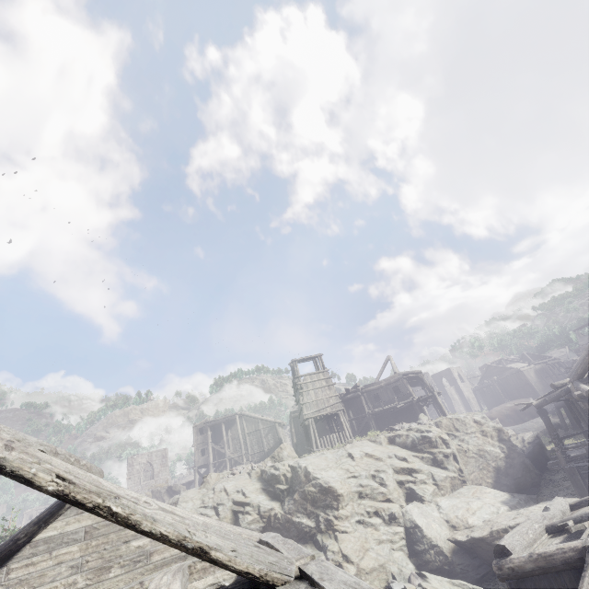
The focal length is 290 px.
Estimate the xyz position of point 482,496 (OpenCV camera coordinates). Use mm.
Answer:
(10724, 11511, 16781)

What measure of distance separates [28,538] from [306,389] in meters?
21.5

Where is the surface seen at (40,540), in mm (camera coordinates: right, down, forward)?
(-6212, 6031, 7215)

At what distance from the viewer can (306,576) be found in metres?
4.27

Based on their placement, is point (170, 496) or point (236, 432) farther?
point (236, 432)

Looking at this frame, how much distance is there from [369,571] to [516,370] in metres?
56.5

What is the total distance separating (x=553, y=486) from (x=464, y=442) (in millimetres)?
5606

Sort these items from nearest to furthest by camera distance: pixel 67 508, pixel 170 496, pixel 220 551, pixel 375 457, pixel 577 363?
pixel 220 551 → pixel 67 508 → pixel 375 457 → pixel 577 363 → pixel 170 496

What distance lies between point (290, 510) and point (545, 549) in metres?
11.6

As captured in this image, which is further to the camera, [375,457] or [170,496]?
[170,496]

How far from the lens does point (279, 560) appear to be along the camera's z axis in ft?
14.6

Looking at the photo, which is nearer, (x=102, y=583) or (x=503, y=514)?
(x=102, y=583)

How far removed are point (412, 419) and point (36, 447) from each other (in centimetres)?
3245

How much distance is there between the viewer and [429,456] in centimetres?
1900

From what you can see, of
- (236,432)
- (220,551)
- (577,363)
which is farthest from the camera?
(236,432)

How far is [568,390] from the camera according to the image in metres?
19.2

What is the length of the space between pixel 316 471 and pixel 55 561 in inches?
465

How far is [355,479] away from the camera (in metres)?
16.4

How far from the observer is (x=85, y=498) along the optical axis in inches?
169

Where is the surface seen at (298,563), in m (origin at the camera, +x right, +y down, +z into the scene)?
(0.07, 4.32, 4.73)

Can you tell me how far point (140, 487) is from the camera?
46594 mm

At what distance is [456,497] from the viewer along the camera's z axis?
16.9m

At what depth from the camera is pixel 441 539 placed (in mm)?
13406
